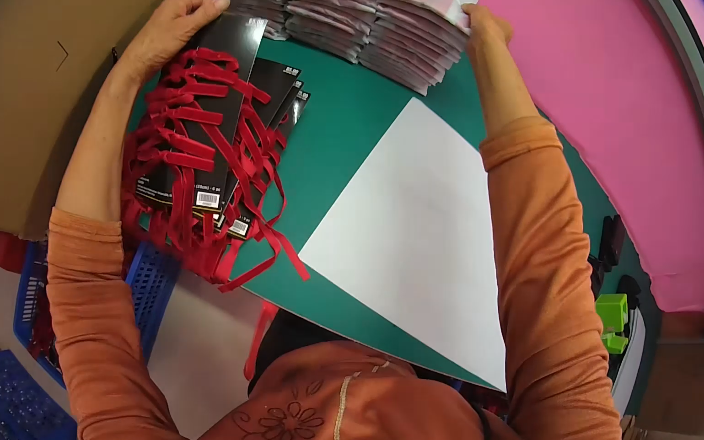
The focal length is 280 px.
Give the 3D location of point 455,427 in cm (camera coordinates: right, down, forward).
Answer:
(9.0, 17.2, 17.6)

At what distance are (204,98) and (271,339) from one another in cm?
42.6

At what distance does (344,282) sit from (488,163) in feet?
0.698

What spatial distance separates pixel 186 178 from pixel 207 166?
0.075ft

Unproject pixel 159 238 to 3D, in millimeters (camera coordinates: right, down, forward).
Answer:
(-227, 19, 274)

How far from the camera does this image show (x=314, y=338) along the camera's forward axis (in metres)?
0.462

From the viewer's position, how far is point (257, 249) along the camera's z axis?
1.033ft

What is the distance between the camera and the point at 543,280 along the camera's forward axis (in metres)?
0.165

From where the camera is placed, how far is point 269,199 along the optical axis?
33.3 cm

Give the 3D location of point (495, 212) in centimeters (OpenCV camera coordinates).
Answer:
(13.0, -0.8, 23.2)

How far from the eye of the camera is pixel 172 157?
0.214 m

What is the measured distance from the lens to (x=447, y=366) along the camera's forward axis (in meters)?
0.356

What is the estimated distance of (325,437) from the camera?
0.177 meters

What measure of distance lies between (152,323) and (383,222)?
973mm

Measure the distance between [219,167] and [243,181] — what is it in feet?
0.106

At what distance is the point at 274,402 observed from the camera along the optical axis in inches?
8.41

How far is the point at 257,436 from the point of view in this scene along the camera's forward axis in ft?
0.548
